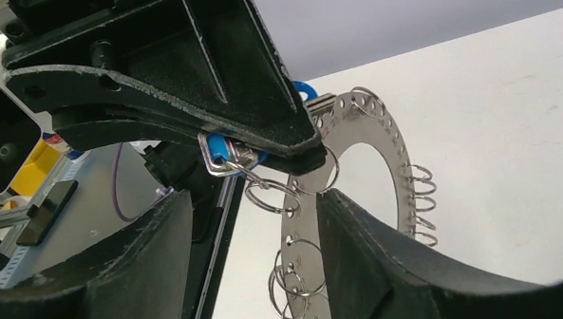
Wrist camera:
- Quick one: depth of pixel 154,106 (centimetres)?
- 15.1 centimetres
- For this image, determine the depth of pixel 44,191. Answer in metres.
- 0.944 metres
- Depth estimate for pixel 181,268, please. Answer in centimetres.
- 12.6 centimetres
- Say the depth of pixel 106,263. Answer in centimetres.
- 7.9 centimetres
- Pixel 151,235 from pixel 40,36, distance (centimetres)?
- 11.1 centimetres
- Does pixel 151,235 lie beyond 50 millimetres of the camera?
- Yes
